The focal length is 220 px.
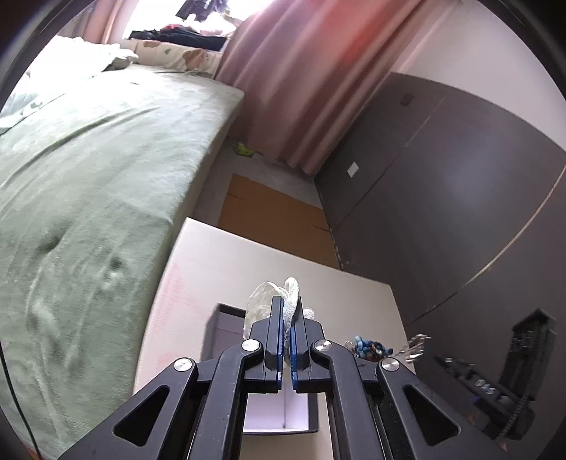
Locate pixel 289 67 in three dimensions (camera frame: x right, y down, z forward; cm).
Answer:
(2.7, -114.6, 105.4)

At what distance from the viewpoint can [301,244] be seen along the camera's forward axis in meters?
1.138

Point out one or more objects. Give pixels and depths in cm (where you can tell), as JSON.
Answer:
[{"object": "dark open box", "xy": [226, 326], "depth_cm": 19.9}, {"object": "clear crumpled plastic bag", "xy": [264, 300]}, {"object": "green cover", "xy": [88, 177]}, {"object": "dark cabinet wall", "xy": [442, 177], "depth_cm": 69.7}]

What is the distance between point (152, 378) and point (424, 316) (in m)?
0.805

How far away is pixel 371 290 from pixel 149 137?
59.5 centimetres

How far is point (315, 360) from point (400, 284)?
85.2 cm

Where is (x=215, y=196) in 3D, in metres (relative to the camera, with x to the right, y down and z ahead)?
(-0.355, -0.249, 1.060)

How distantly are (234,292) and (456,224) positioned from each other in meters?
0.782

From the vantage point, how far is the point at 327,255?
1.193 metres

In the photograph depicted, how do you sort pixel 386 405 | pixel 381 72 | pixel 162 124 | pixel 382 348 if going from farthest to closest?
pixel 381 72 > pixel 162 124 > pixel 382 348 > pixel 386 405

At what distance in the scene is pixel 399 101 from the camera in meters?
1.001

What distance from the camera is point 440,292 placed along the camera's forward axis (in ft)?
1.992

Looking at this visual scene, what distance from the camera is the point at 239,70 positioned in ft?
3.584

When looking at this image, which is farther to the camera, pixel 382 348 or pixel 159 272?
pixel 382 348

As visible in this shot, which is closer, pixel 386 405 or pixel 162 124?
pixel 386 405

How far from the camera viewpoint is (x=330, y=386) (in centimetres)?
6.5

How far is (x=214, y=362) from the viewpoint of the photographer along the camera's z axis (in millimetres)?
71

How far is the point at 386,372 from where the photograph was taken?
0.200ft
